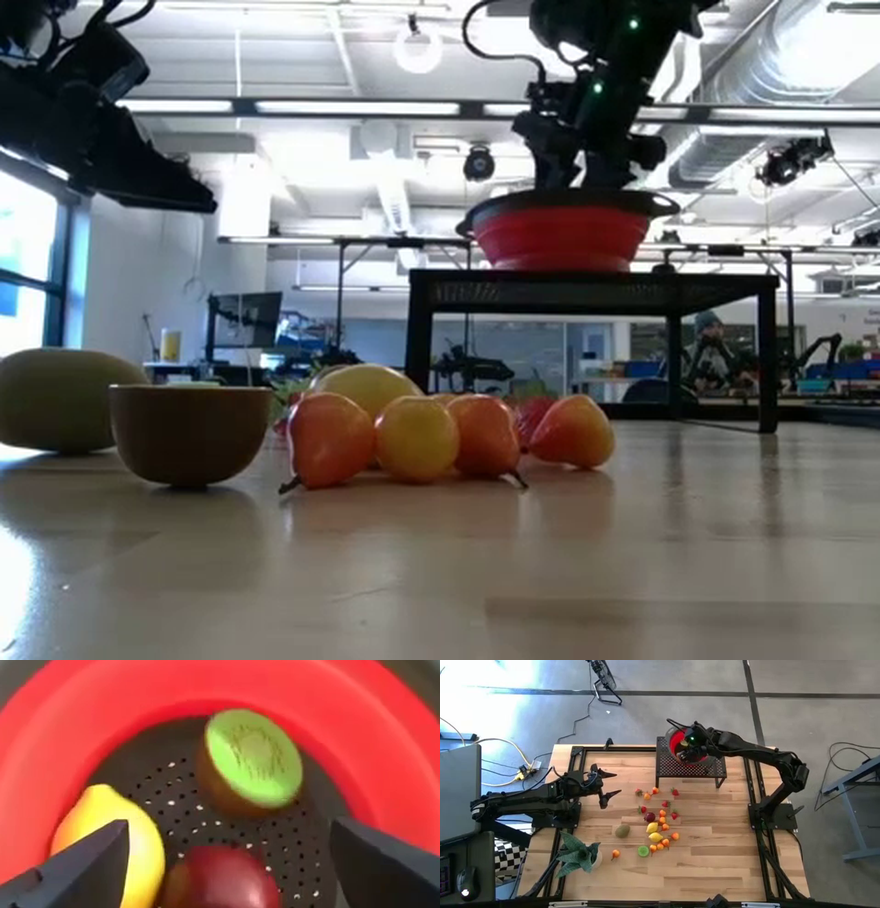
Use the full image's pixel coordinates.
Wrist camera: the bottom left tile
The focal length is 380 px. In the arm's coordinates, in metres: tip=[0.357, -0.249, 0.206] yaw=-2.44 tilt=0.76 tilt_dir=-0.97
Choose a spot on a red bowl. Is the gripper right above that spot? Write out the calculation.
Red bowl: at (381, 731)
Spot straight below the gripper: (222, 851)
Gap right in the picture ≈ 0.068 m
Gap up in the picture ≈ 0.051 m
Picture right, in the arm's axes = (cos(yaw), sin(yaw)) = (cos(-2.44), sin(-2.44)) = (-0.764, -0.645)
Picture up, in the arm's axes = (-sin(yaw), cos(yaw)) = (0.645, -0.764)
Move = gap right * picture right + gap up * picture up = 0.068 * (-0.764, -0.645) + 0.051 * (0.645, -0.764) = (-0.019, -0.083) m
New position = tip + move = (0.357, -0.249) + (-0.019, -0.083) = (0.338, -0.332) m
Distance to move = sqrt((-0.019)^2 + (-0.083)^2) = 0.085 m
Lined up (within 0.02 m)? 0.085 >= 0.02, so no
